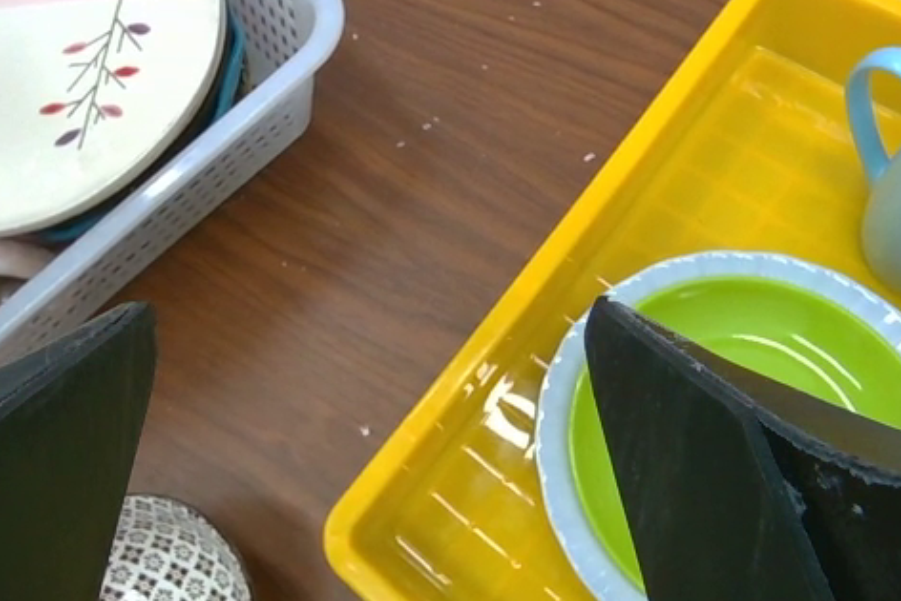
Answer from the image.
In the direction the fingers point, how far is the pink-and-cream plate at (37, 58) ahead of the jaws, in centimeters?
22.6 centimeters
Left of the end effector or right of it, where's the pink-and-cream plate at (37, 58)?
Left
